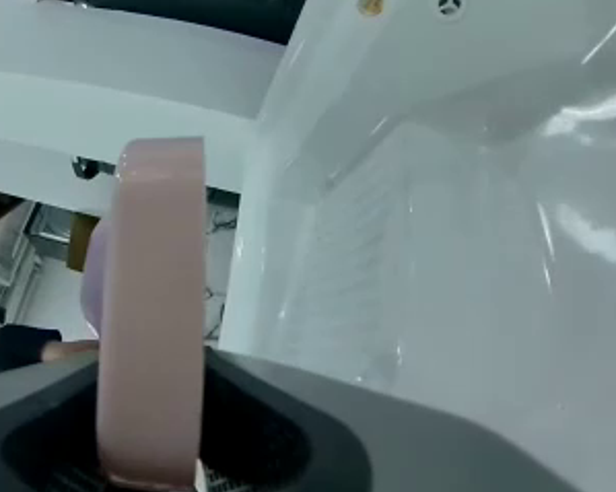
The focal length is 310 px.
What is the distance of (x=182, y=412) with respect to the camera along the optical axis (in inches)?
2.89

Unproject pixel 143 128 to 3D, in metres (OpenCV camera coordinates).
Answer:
(-0.259, -0.195, 0.437)

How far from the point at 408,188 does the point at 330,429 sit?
0.733ft

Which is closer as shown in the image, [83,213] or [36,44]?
[36,44]

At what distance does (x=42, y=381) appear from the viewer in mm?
60

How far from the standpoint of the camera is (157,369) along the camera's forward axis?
2.85 inches

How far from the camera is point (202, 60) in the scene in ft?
1.523

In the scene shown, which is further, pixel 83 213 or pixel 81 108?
pixel 83 213

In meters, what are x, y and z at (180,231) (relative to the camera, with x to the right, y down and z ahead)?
(-0.034, -0.003, 0.080)

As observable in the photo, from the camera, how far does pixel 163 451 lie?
0.070 m

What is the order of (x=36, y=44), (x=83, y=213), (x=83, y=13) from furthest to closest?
(x=83, y=213)
(x=83, y=13)
(x=36, y=44)

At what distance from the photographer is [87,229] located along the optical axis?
1.232m

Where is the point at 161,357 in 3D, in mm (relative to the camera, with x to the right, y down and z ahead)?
(-35, 30, 73)

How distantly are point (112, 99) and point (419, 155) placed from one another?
1.383ft

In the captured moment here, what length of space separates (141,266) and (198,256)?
1.6 centimetres

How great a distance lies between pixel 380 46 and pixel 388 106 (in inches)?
2.03

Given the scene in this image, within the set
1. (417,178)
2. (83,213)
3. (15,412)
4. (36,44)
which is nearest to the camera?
(15,412)

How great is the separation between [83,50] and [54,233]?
201.3cm

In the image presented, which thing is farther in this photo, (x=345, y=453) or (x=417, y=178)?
(x=417, y=178)

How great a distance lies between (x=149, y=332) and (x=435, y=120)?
0.796ft

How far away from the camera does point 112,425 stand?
0.066 m

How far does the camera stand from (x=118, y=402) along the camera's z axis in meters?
0.067

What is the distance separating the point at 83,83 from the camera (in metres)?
0.336
